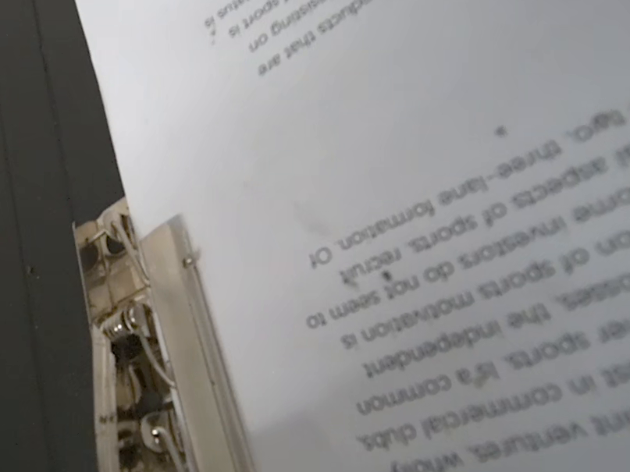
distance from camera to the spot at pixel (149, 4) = 147 mm
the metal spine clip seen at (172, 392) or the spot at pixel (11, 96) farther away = the spot at pixel (11, 96)
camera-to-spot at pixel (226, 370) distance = 109 mm
